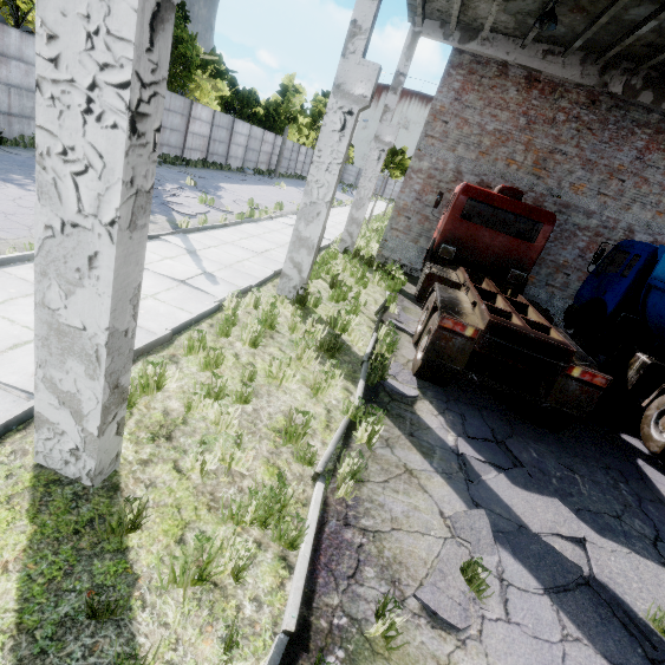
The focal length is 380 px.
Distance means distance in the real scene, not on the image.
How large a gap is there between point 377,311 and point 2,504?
7.76 metres

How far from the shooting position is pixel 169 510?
328 centimetres

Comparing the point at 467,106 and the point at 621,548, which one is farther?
the point at 467,106

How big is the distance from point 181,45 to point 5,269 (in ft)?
86.8

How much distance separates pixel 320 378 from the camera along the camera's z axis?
602cm

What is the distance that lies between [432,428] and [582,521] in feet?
6.97

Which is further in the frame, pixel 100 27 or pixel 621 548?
pixel 621 548

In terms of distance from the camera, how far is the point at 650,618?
12.1 feet

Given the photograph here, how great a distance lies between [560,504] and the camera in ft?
16.1

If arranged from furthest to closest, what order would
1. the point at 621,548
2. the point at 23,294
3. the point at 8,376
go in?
the point at 23,294 → the point at 621,548 → the point at 8,376

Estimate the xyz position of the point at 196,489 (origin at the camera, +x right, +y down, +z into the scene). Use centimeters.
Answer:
(-127, 147, 355)

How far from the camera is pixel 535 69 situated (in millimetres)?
11919

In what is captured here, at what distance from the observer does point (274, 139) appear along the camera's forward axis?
122ft

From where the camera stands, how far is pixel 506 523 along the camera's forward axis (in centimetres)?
444

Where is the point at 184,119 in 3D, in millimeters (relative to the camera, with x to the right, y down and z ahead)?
(-9106, -13135, 23144)

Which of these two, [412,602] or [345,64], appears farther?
[345,64]

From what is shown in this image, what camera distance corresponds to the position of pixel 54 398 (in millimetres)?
2980

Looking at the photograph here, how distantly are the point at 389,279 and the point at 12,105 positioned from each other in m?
15.4

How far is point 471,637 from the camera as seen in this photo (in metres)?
3.14

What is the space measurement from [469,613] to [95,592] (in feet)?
9.67

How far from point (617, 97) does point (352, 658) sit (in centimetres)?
1612

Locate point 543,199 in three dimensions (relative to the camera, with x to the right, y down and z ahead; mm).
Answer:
(7696, -4872, 13713)

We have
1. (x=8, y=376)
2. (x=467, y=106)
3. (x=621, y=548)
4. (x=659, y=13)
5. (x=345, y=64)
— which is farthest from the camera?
(x=467, y=106)
